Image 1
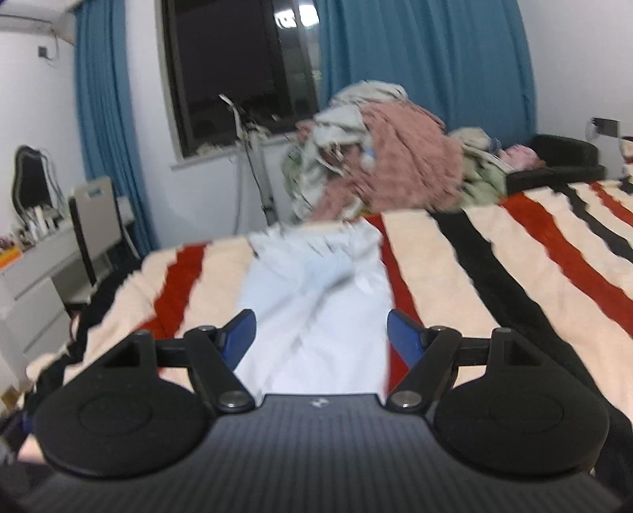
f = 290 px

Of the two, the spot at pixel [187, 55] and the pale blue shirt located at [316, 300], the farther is the spot at pixel [187, 55].
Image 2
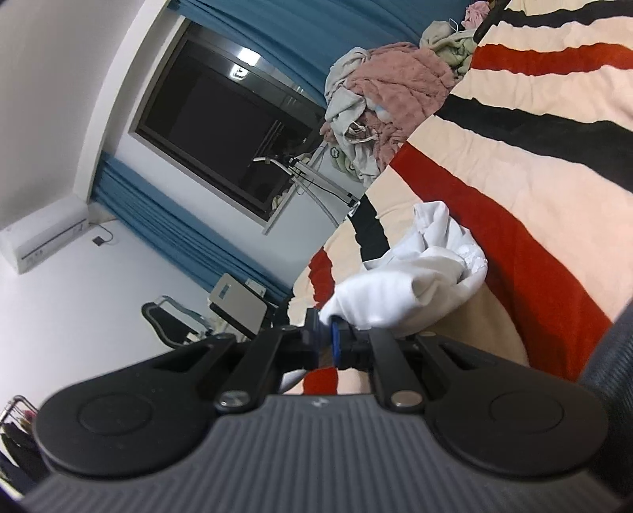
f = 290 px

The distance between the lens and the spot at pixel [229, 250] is 2.30 metres.
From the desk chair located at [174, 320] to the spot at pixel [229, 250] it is 0.72 metres.
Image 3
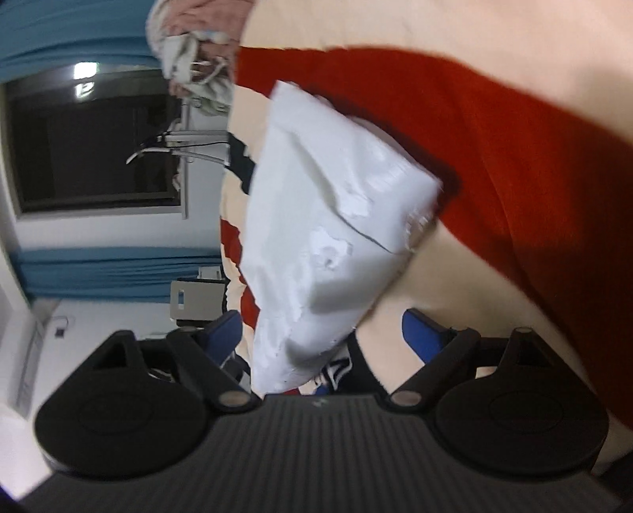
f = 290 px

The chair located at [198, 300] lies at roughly 1.52 metres from the camera.
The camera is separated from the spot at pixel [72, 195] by 1.55 metres.
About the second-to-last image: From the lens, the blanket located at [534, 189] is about 0.30 metres away.
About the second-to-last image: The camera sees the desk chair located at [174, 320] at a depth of 1.88 metres.
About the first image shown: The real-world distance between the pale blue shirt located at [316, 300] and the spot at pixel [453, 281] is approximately 0.23 metres.
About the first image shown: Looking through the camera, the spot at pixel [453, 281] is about 0.46 metres away.
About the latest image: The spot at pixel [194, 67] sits 0.97 metres from the camera.
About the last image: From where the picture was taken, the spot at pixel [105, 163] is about 1.57 metres away.
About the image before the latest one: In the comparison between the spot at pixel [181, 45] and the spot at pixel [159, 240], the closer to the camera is the spot at pixel [181, 45].
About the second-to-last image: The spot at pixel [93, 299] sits 1.52 metres from the camera.
